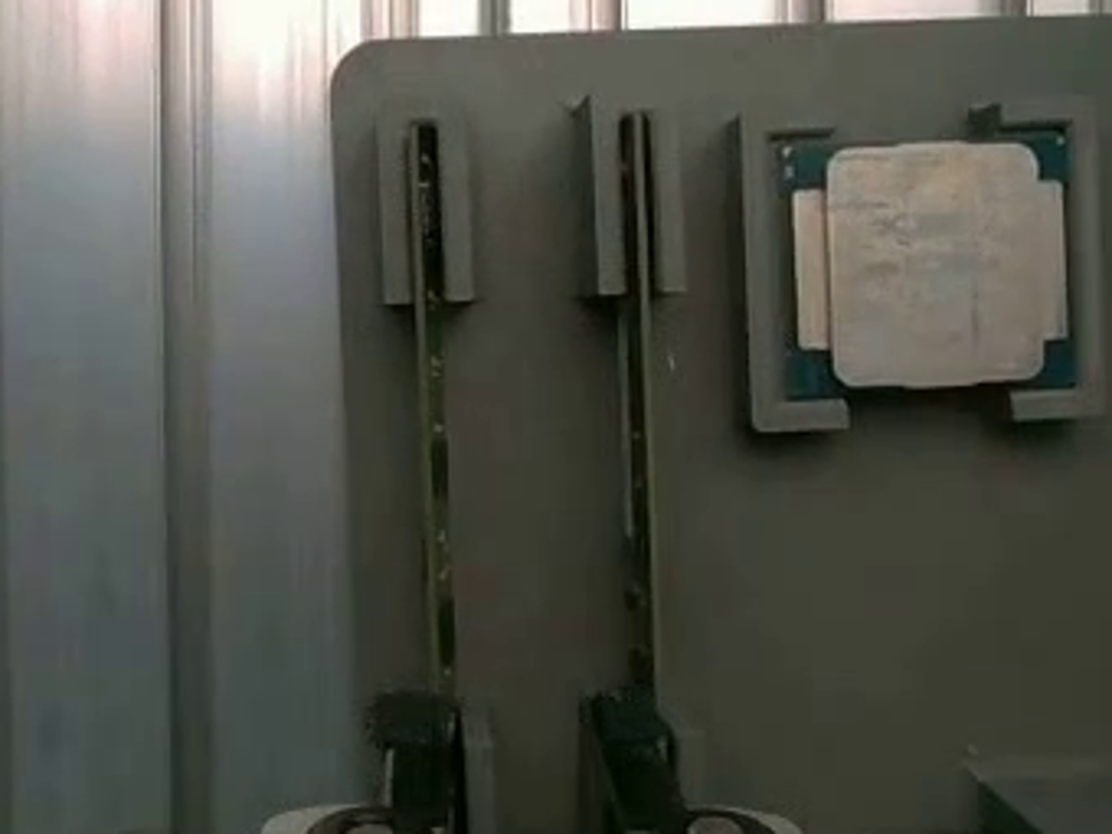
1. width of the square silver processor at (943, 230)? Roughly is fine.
The square silver processor at (943, 230): about 5 centimeters.
